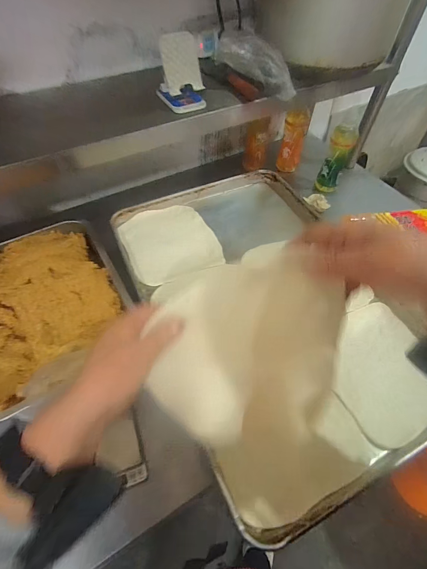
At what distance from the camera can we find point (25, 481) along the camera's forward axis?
0.760 ft

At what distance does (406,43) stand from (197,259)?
0.73 meters

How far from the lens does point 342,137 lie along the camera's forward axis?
83.3cm

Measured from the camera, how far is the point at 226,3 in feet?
2.17

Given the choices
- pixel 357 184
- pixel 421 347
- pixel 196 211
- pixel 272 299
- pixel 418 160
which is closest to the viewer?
pixel 421 347

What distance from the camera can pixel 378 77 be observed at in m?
0.80

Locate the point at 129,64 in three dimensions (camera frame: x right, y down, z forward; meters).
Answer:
(-0.201, -0.526, 0.720)

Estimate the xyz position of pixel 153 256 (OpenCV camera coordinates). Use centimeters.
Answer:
(-11.9, -5.6, 59.3)

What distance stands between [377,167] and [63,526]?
6.164 ft

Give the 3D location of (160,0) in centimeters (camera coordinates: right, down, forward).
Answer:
(-12.0, -63.9, 67.8)

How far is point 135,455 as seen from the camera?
0.49 meters

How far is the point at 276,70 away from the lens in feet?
2.02

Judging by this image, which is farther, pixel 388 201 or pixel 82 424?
pixel 388 201

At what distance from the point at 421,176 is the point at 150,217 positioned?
4.579 feet

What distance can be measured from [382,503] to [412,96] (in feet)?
5.49

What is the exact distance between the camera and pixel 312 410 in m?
0.29

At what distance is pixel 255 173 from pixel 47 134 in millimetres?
460

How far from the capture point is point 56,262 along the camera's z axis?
0.53 m

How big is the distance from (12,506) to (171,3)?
931 millimetres

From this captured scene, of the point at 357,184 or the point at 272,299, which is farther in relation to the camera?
the point at 357,184

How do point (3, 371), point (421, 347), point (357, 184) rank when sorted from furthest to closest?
point (357, 184) > point (3, 371) > point (421, 347)

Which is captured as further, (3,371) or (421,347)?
(3,371)

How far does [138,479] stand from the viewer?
483mm
